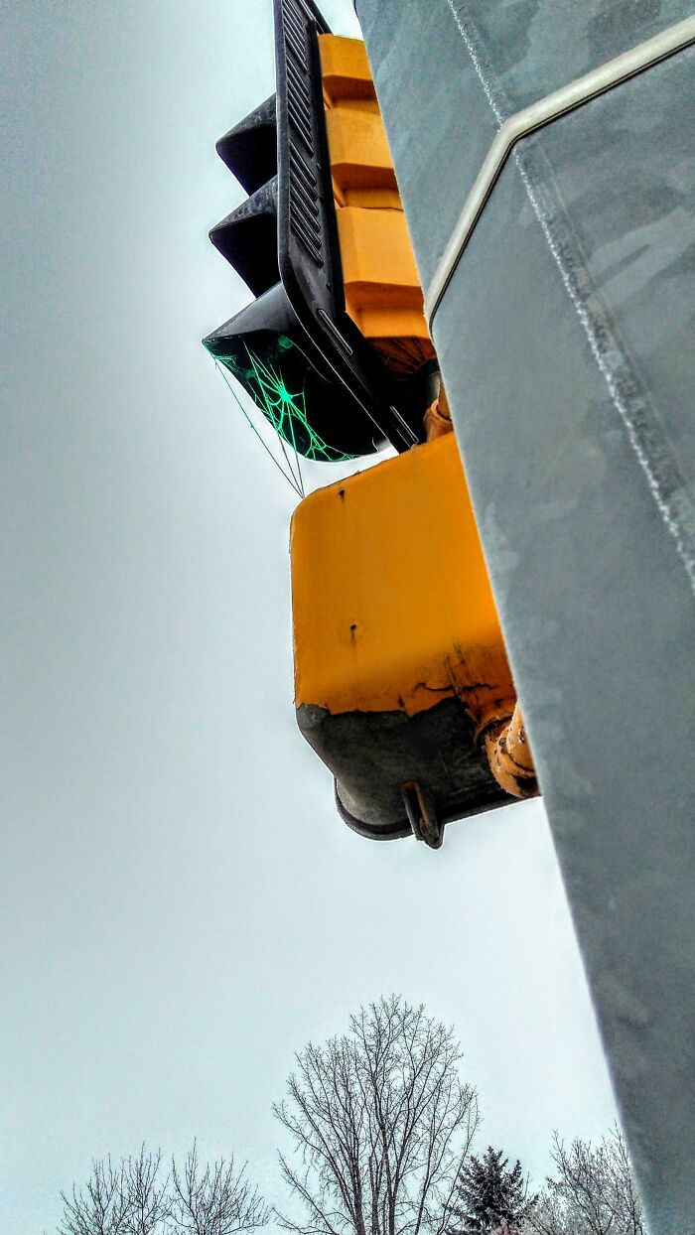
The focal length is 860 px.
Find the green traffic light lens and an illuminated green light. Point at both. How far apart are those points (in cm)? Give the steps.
Green traffic light lens: pixel (282, 389), depth ≈ 147.8 cm
Illuminated green light: pixel (280, 401), depth ≈ 151.8 cm
Offset across the image ≈ 1.2 cm
Depth offset = 151.8 − 147.8 = 4.0 cm
Distance = √(offset across the image² + depth offset²) = √(1.2² + 4.0²) = 4.2 cm
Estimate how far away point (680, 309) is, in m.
0.392
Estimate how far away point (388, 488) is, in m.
0.798
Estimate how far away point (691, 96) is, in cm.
41.6
